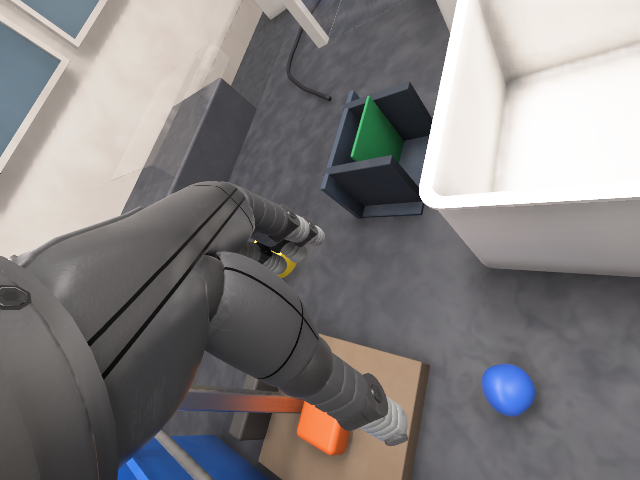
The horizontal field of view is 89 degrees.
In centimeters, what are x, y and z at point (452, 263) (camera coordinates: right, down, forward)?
(18.0, 3.2, 44.1)

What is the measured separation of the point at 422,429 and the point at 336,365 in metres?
0.363

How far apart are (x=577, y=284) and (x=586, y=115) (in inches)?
8.42

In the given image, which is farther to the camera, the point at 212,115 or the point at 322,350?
the point at 212,115

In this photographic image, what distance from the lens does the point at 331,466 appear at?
1.340 ft

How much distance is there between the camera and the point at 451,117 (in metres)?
0.326

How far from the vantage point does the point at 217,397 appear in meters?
0.355

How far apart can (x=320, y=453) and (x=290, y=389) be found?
0.411 metres

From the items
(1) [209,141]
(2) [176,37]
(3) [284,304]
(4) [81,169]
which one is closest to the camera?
(3) [284,304]

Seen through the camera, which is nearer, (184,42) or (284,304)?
(284,304)

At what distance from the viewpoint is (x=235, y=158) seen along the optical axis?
107.1 cm

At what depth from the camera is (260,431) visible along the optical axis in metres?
0.480

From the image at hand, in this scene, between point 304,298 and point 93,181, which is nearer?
point 304,298

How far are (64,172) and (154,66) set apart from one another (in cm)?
90.4

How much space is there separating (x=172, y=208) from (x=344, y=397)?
0.072 m

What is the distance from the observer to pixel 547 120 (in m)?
0.427

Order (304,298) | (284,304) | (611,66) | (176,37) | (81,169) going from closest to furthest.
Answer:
(284,304) < (611,66) < (304,298) < (81,169) < (176,37)

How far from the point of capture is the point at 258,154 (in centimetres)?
91.8

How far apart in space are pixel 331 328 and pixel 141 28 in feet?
8.054

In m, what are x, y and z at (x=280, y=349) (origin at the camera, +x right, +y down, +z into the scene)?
(-0.010, 0.027, 0.081)

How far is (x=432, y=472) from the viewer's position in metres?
0.362

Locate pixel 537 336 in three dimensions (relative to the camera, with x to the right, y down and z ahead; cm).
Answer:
(23.5, 10.4, 35.0)

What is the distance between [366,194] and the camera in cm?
52.9
